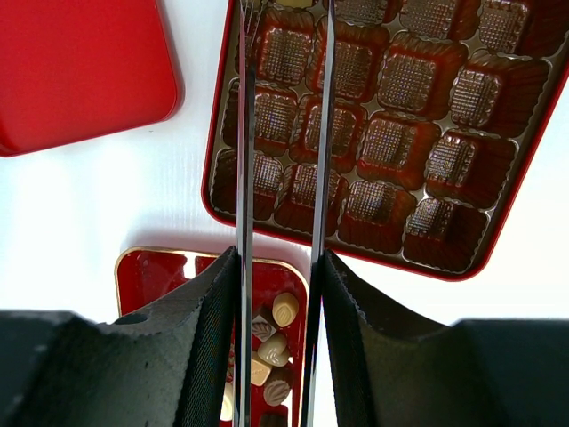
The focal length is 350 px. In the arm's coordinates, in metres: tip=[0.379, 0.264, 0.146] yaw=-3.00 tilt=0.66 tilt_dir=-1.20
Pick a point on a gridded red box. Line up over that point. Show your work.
Gridded red box: at (397, 142)
Where the gripper would land: (304, 209)
Gap right in the picture ≈ 0.059 m
Gap up in the picture ≈ 0.045 m
Picture right, in the arm's axes = (cos(yaw), sin(yaw)) = (cos(-3.00), sin(-3.00)) = (-0.990, -0.141)
Picture up, in the arm's axes = (-sin(yaw), cos(yaw)) = (0.141, -0.990)
Move = gap right · picture right + gap up · picture up = 0.059 · (-0.990, -0.141) + 0.045 · (0.141, -0.990) = (-0.052, -0.053) m
New position = tip + move = (0.379, 0.264) + (-0.052, -0.053) = (0.327, 0.211) m
Distance to move = √((-0.052)² + (-0.053)²) = 0.074 m
Lined up already (within 0.02 m)? 0.074 ≥ 0.02, so no
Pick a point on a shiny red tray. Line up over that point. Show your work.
Shiny red tray: at (147, 273)
Where the gripper would land: (304, 209)
Gap right in the picture ≈ -0.143 m
Gap up in the picture ≈ -0.073 m
Picture right, in the arm's axes = (cos(yaw), sin(yaw)) = (cos(-3.00), sin(-3.00)) = (-0.990, -0.141)
Picture up, in the arm's axes = (-sin(yaw), cos(yaw)) = (0.141, -0.990)
Move = gap right · picture right + gap up · picture up = -0.143 · (-0.990, -0.141) + (-0.073) · (0.141, -0.990) = (0.131, 0.092) m
New position = tip + move = (0.379, 0.264) + (0.131, 0.092) = (0.510, 0.356) m
Distance to move = √(0.131² + 0.092²) = 0.160 m
Lined up already (within 0.02 m)? 0.160 ≥ 0.02, so no
